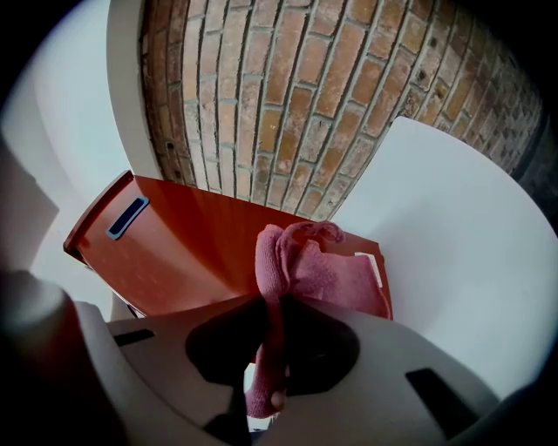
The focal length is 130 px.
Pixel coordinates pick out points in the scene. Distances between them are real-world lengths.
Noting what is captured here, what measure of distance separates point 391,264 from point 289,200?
0.35 meters

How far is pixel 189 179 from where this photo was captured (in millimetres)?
456

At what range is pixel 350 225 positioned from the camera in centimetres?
35.6

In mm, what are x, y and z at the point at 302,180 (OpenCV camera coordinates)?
(81, -150, 380)

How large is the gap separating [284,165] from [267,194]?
128 millimetres

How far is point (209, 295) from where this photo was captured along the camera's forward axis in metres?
0.11

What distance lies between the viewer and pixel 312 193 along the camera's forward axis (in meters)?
0.41

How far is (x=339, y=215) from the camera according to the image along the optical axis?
0.42 meters

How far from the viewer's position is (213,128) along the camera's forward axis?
0.972 ft

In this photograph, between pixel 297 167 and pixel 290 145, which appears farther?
pixel 297 167

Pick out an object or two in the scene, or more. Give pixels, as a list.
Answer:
- cloth [324,266]

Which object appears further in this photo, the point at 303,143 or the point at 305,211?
the point at 305,211

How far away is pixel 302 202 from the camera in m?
0.44

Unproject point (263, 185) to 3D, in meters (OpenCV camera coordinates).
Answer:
(-0.039, -0.149, 0.421)

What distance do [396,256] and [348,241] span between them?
0.467 feet

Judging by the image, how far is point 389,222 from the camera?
228 mm

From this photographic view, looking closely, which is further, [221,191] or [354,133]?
[221,191]

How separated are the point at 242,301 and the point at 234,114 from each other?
398 mm
